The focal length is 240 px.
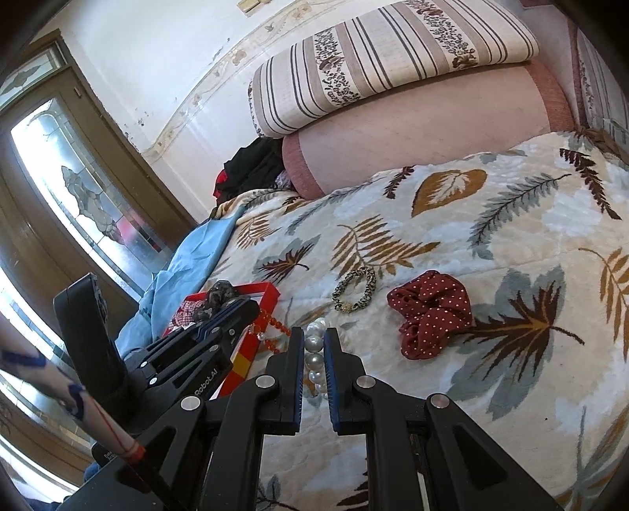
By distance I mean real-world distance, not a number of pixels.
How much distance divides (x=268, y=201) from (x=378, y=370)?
60.6 cm

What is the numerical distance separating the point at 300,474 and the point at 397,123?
60.9cm

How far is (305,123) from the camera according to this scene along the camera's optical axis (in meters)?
0.513

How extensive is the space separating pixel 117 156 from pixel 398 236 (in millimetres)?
1454

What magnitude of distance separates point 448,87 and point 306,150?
1.281ft

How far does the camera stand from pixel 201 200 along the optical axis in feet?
4.288

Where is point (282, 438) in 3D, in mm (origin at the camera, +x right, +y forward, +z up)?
(-29, 204, -172)

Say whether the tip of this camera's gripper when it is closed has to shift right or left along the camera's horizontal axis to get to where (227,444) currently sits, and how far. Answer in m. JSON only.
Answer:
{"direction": "left", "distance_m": 0.022}

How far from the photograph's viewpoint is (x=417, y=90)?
36.5 centimetres

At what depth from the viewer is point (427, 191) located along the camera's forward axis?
0.358 metres

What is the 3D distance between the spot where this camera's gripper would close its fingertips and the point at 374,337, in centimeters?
13.7

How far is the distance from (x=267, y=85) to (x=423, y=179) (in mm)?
475

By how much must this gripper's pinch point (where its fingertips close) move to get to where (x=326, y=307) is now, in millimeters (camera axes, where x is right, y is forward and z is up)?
(19, 183, -11)

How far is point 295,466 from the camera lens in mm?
173

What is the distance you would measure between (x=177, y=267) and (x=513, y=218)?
0.947m

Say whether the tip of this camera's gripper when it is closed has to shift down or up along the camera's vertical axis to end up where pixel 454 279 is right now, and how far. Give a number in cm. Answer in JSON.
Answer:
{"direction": "up", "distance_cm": 2.9}

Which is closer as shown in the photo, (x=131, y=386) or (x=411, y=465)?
(x=411, y=465)

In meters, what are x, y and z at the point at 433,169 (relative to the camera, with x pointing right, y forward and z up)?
(0.244, 0.402, 0.202)

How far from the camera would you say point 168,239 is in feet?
3.867

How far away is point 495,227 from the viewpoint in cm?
23.5

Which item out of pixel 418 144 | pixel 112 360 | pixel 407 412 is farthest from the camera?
pixel 418 144

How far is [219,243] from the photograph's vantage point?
0.657 m

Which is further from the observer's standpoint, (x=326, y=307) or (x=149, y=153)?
(x=149, y=153)

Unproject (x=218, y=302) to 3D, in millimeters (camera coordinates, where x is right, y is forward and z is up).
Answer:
(-154, 383, -52)

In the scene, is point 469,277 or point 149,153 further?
point 149,153

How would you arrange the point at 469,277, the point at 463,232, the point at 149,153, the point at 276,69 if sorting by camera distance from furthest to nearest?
1. the point at 149,153
2. the point at 276,69
3. the point at 463,232
4. the point at 469,277

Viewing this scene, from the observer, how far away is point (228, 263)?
22.92 inches
